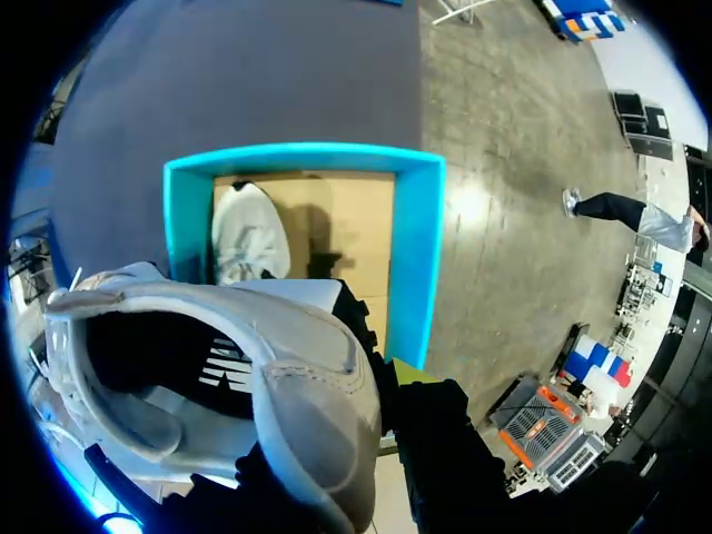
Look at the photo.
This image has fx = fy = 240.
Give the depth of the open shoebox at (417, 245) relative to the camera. 30 cm.
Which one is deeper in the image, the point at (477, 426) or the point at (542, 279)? The point at (477, 426).
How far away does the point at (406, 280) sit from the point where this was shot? 34 cm.
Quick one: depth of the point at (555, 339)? 234 cm.
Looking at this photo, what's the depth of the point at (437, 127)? 109 cm.
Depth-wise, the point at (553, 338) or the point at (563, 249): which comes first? The point at (563, 249).
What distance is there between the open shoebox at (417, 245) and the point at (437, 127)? 115 cm.
